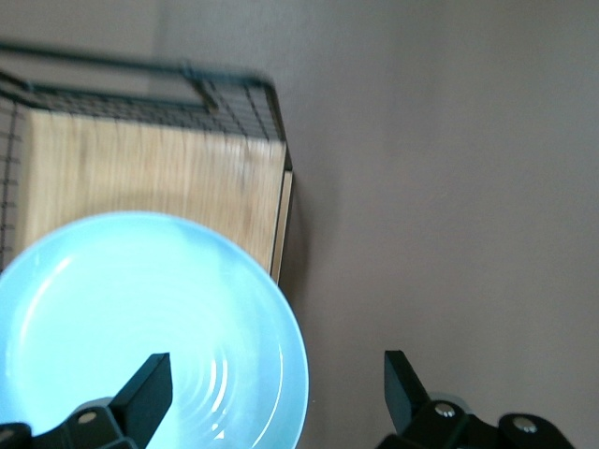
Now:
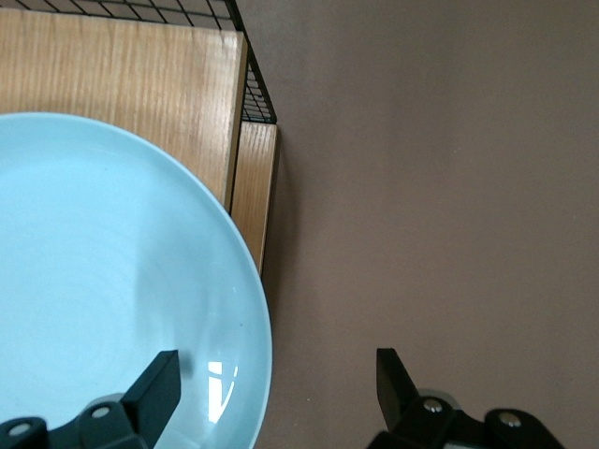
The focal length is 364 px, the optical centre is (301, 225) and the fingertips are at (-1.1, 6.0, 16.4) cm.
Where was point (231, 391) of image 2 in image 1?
[274, 411]
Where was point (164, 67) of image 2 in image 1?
[224, 167]
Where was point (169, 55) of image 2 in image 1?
[228, 158]
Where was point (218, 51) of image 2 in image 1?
[266, 156]
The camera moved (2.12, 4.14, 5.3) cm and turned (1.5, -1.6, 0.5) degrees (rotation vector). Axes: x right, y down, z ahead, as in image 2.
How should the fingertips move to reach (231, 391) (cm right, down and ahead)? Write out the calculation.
Match in image 1: (274, 411)
Lens distortion: small
With the camera's turn undone = (274, 411) rotated by (-1.5, 1.6, -0.5) degrees = (286, 423)
Disparity in x = 286 − 231 = 55 px
Pixels from centre = 286 − 301 = -15 px
Depth = (focal length × move right − pixels from centre × move ahead) ÷ disparity = (364 × 2.12 − (-15) × 5.3) ÷ 55 = (771.68 − (-79.5)) ÷ 55 = 851.18 ÷ 55 = 15.5 cm
Right of the camera = (x − centre x) × depth ÷ focal length = (231 − 301) × 15.5 ÷ 364 = -3.0 cm
Down from the camera = (y − centre y) × depth ÷ focal length = (391 − 225) × 15.5 ÷ 364 = 7.1 cm
Offset = (right, down, depth) − fingertips = (-3.0, 7.1, 15.5) − (-1.1, 6.0, 16.4) = (-1.9, 1.1, -0.9) cm
Between the fingers? maybe
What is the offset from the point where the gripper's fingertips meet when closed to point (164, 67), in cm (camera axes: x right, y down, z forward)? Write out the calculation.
Match in image 1: (224, 167)
Lens distortion: small
With the camera's turn undone = (224, 167) rotated by (-1.5, 1.6, -0.5) degrees = (234, 178)
Disparity in y = 178 − 67 = 111 px
Pixels from centre = 178 − 225 = -47 px
Depth = (focal length × move down − pixels from centre × move ahead) ÷ disparity = (364 × 4.14 − (-47) × 5.3) ÷ 111 = (1506.96 − (-249.1)) ÷ 111 = 1756.06 ÷ 111 = 15.8 cm
Right of the camera ≈ -6.1 cm
Down from the camera ≈ -7.0 cm
Offset = (right, down, depth) − fingertips = (-6.1, -7.0, 15.8) − (-1.1, 6.0, 16.4) = (-5.0, -13.0, -0.6) cm
Between the fingers? no
